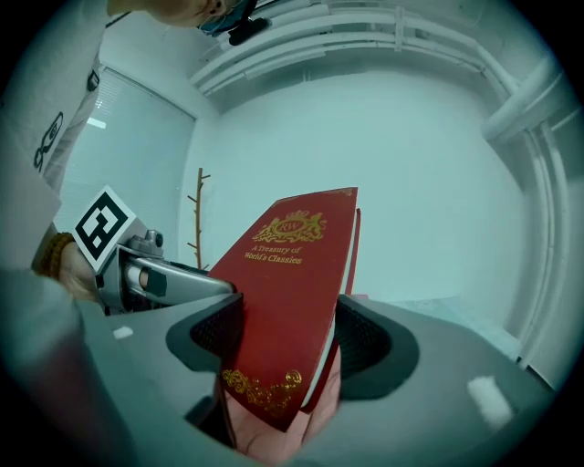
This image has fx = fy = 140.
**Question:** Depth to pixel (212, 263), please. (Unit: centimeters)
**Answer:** 118.1 centimeters.

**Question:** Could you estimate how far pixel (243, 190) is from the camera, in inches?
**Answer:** 42.3 inches.

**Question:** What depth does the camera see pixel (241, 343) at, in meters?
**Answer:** 0.079 meters.

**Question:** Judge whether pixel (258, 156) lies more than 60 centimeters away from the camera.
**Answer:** Yep.

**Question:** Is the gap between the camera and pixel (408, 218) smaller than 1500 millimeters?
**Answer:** Yep.

